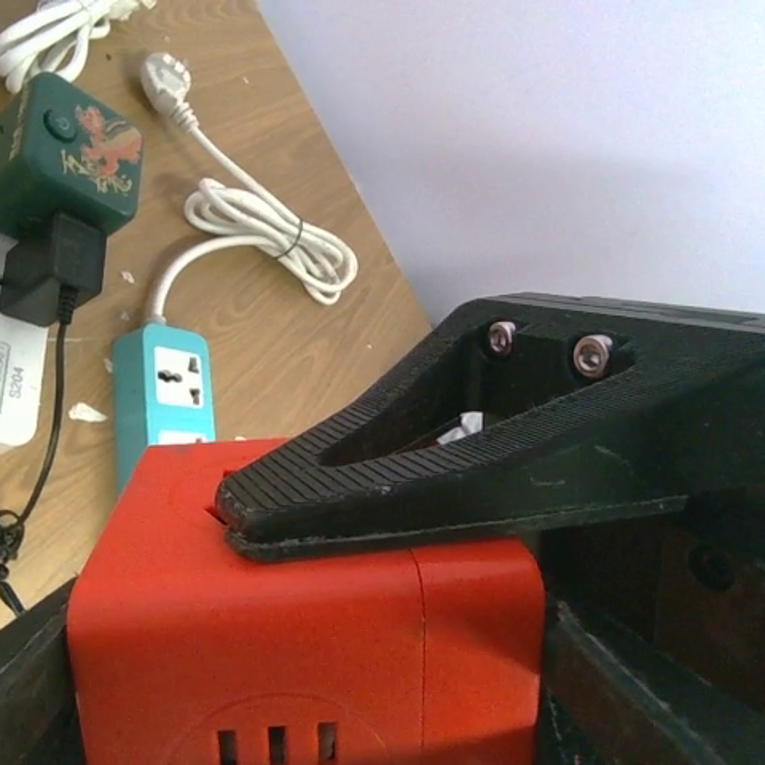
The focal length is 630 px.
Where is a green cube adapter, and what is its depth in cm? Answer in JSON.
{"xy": [56, 152], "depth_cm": 26.5}
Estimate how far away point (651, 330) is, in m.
0.099
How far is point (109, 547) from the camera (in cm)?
8.5
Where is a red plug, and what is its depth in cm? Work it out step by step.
Position in the image: (279, 638)
Opposite edges: (69, 601), (544, 601)
Span in the image = 544 - 69 = 475 px
Physical span: about 5.8 cm
Distance = focal length * physical span / span in the image = 630 * 5.8 / 475 = 7.7 cm
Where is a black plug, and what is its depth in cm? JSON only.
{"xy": [56, 271], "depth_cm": 26.5}
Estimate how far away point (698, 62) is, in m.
0.527
